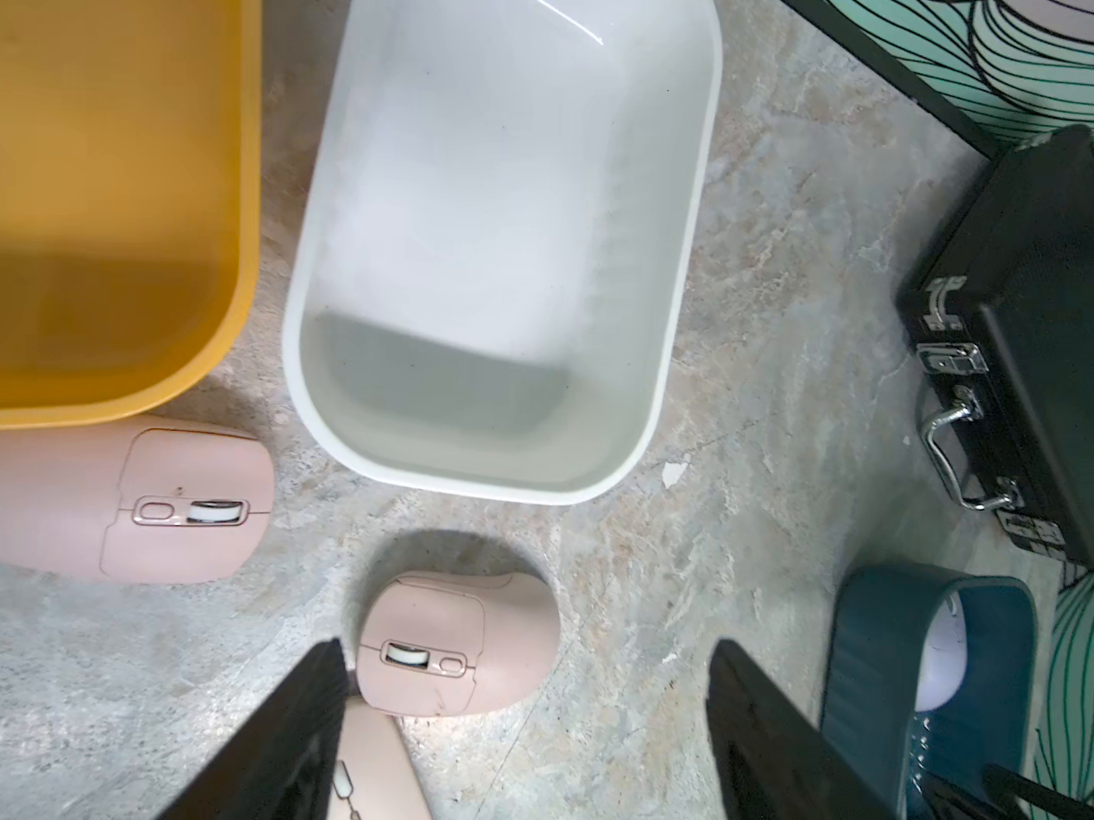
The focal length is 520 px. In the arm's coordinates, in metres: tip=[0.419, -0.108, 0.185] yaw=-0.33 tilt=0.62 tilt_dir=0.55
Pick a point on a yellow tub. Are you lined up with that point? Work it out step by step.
Yellow tub: at (14, 129)
Going straight down, the gripper lands at: (375, 473)
Error right in the image: about -0.129 m
Error up in the image: about 0.130 m
Image right, in the arm's axes = (cos(yaw), sin(yaw)) = (cos(-0.33), sin(-0.33)) = (0.946, -0.324)
Image up, in the arm's axes = (-sin(yaw), cos(yaw)) = (0.324, 0.946)
Move = error right * image right + error up * image up = -0.129 * (0.946, -0.324) + 0.130 * (0.324, 0.946) = (-0.080, 0.165) m
New position = tip + move = (0.419, -0.108) + (-0.080, 0.165) = (0.339, 0.057) m
Distance to move = sqrt((-0.080)^2 + 0.165^2) = 0.183 m
Lined up (within 0.02 m)? 0.183 >= 0.02, so no
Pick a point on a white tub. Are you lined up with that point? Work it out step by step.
White tub: at (498, 154)
Going straight down, the gripper lands at: (375, 473)
Error right in the image: about 0.061 m
Error up in the image: about 0.151 m
Image right, in the arm's axes = (cos(yaw), sin(yaw)) = (cos(-0.33), sin(-0.33)) = (0.946, -0.324)
Image up, in the arm's axes = (-sin(yaw), cos(yaw)) = (0.324, 0.946)
Move = error right * image right + error up * image up = 0.061 * (0.946, -0.324) + 0.151 * (0.324, 0.946) = (0.107, 0.123) m
New position = tip + move = (0.419, -0.108) + (0.107, 0.123) = (0.526, 0.015) m
Distance to move = sqrt(0.107^2 + 0.123^2) = 0.163 m
Lined up (within 0.02 m)? 0.163 >= 0.02, so no
